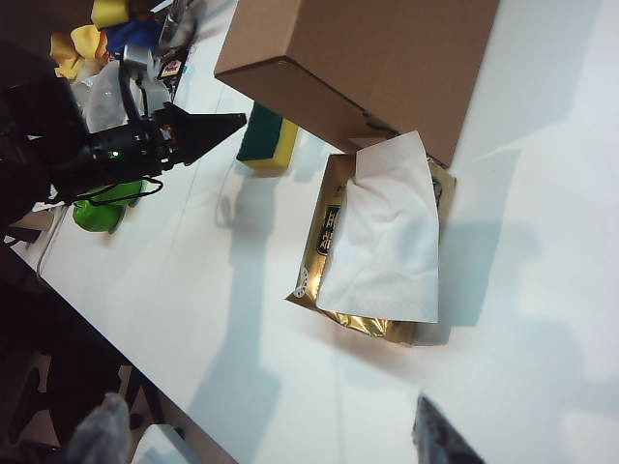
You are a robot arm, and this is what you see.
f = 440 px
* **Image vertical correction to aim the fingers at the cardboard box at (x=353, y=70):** up
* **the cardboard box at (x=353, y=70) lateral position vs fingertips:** right: 28 mm
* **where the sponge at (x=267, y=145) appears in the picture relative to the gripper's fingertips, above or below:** above
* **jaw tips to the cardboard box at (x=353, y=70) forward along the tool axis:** 221 mm
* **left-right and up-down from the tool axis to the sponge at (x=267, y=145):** left: 55 mm and down: 99 mm
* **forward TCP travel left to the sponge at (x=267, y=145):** 419 mm
